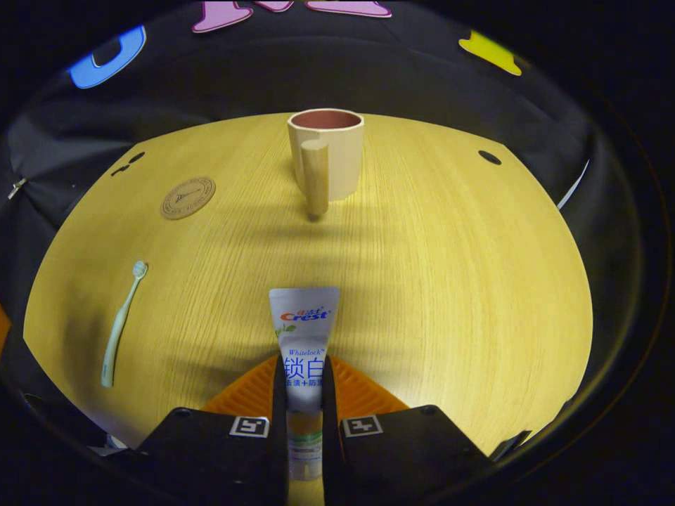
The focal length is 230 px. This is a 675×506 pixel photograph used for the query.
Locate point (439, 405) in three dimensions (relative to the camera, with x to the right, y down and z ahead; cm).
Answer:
(9.7, 14.6, 13.8)

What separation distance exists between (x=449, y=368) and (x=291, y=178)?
1.008 feet

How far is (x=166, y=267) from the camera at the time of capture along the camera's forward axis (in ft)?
0.67

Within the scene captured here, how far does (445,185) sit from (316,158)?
21.0cm

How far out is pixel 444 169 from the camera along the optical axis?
31.1 centimetres

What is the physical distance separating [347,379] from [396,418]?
1.96 inches

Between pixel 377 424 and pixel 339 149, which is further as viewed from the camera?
pixel 339 149

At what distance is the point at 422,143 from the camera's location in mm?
361

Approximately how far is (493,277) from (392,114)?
45.0 cm

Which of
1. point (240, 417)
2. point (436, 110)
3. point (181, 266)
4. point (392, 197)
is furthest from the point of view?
point (436, 110)

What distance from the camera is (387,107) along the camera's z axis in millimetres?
410

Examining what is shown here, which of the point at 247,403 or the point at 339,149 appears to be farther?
the point at 339,149

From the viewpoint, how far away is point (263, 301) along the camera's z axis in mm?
190

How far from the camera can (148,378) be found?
0.13 metres

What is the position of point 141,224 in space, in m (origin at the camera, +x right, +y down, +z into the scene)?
(-0.285, -0.052, 0.240)

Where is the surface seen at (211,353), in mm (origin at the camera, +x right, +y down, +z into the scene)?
(-107, 102, 158)

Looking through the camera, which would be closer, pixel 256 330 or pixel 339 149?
pixel 256 330

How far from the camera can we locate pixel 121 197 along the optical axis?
11.04 inches

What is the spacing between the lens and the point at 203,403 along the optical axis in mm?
129

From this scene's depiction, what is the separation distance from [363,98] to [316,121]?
0.28 m

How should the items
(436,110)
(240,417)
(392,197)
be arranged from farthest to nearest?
(436,110) → (392,197) → (240,417)

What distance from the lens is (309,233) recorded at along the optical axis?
233 millimetres

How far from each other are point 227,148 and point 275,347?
0.39 metres
